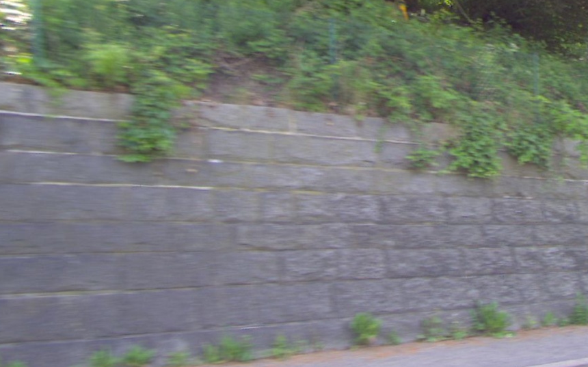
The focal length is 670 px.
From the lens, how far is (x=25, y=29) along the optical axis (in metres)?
6.73

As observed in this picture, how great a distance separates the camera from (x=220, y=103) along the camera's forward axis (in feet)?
22.7

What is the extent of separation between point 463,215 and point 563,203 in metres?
1.75

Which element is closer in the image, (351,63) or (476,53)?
(351,63)

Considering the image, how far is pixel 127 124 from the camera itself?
20.7 feet

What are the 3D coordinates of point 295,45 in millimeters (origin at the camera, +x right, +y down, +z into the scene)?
(32, -1646, 8515)

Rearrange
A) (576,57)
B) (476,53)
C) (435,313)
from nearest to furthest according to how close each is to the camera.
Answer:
(435,313) < (476,53) < (576,57)

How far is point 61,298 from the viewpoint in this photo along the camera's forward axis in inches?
231

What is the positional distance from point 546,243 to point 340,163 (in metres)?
3.05

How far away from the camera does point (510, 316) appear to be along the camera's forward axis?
309 inches

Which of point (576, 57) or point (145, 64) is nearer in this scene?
point (145, 64)

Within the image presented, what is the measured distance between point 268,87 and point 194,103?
4.67 feet

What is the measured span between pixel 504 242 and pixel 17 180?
17.6ft

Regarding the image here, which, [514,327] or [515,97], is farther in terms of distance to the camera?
[515,97]

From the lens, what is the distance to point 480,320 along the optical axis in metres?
7.57

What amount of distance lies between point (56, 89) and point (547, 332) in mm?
5590

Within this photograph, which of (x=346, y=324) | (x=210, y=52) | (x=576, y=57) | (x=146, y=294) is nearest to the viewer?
(x=146, y=294)

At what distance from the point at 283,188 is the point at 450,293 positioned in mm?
2312

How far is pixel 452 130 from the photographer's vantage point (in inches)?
315

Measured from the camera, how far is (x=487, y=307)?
7.57 metres

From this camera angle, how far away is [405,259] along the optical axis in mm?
7387

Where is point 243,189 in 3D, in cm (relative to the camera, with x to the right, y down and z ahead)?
(-48, 6, 679)

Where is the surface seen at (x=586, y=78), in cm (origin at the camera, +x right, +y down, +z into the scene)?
(536, -184, 1186)
